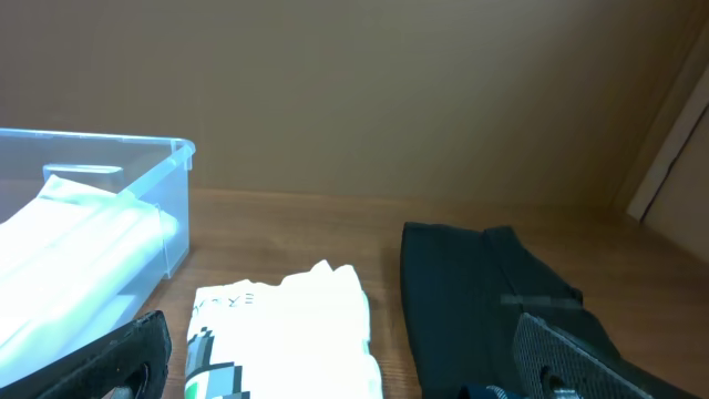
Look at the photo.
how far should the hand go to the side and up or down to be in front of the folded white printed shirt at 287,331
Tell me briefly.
About 5.4 centimetres to the left and 15.5 centimetres down.

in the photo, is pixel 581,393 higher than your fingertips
No.

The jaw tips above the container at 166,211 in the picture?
No.

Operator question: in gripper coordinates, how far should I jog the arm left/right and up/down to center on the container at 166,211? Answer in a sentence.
Aligning the claw with the container at 166,211 in the gripper's own frame takes 19.0 centimetres to the left and 9.3 centimetres down.

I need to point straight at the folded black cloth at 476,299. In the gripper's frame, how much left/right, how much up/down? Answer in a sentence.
Aligning the claw with the folded black cloth at 476,299 in gripper coordinates takes 11.8 centimetres to the right and 15.8 centimetres down.

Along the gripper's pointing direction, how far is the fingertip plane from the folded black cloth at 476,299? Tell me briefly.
19.9 centimetres ahead.

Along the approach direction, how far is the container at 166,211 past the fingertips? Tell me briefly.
Around 25.4 centimetres to go.

